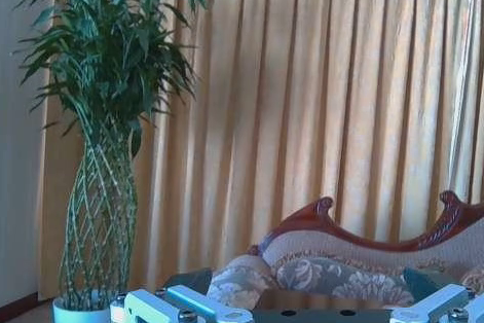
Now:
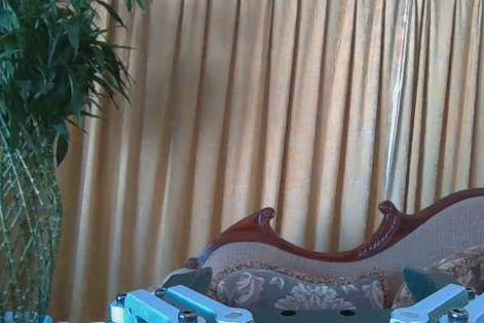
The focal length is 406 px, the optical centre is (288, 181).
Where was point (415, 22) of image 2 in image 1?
[481, 1]
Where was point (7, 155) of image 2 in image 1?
[90, 150]
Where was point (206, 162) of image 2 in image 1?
[266, 153]
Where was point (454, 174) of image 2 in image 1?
out of view
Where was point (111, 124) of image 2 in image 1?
[179, 119]
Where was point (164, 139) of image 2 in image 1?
[228, 132]
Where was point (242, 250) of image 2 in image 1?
[301, 238]
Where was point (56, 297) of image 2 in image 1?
[133, 278]
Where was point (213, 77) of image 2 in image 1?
[272, 70]
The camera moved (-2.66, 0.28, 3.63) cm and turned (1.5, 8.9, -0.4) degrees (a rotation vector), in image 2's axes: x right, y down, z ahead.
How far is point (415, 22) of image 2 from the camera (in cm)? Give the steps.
Match in image 1: (481, 1)
Lens distortion: small
Without the rotation = (481, 1) rotated by (-1.5, -8.9, 0.4) degrees = (408, 25)
Disparity in x = 408 - 415 = -7 px, too small to triangulate
Estimated depth ≈ 244.9 cm
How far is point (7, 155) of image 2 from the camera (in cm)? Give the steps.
Match in image 1: (90, 150)
Lens distortion: small
Without the rotation = (90, 150) rotated by (-1.5, -8.9, 0.4) degrees = (5, 156)
Disparity in x = 5 - 7 = -2 px, too small to triangulate
Estimated depth ≈ 157.5 cm
